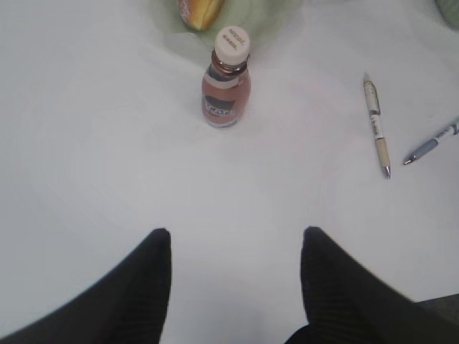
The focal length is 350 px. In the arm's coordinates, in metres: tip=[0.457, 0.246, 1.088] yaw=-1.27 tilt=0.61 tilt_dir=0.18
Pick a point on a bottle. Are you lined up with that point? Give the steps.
Bottle: pixel (226, 78)
Going straight down, the gripper lands at: (209, 248)
Offset right in the image: about 0.011 m
Offset up in the image: about 0.166 m
Image right, in the arm's axes = (cos(yaw), sin(yaw)) = (cos(-1.27), sin(-1.27)) = (0.296, -0.955)
Image up, in the arm's axes = (-sin(yaw), cos(yaw)) = (0.955, 0.296)
Move = offset right * image right + offset up * image up = 0.011 * (0.296, -0.955) + 0.166 * (0.955, 0.296) = (0.162, 0.039) m
Target = tip + move = (0.457, 0.246) + (0.162, 0.039) = (0.619, 0.285) m
Distance to move = sqrt(0.162^2 + 0.039^2) = 0.167 m
Lined up (within 0.02 m)? 0.167 >= 0.02, so no
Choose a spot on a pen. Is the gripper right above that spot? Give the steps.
Pen: pixel (370, 89)
Going straight down, the gripper lands at: (209, 248)
Offset right in the image: about 0.221 m
Offset up in the image: about 0.218 m
Image right, in the arm's axes = (cos(yaw), sin(yaw)) = (cos(-1.27), sin(-1.27)) = (0.296, -0.955)
Image up, in the arm's axes = (-sin(yaw), cos(yaw)) = (0.955, 0.296)
Move = offset right * image right + offset up * image up = 0.221 * (0.296, -0.955) + 0.218 * (0.955, 0.296) = (0.274, -0.147) m
Target = tip + move = (0.457, 0.246) + (0.274, -0.147) = (0.731, 0.099) m
Distance to move = sqrt(0.274^2 + (-0.147)^2) = 0.311 m
Lined up (within 0.02 m)? 0.311 >= 0.02, so no
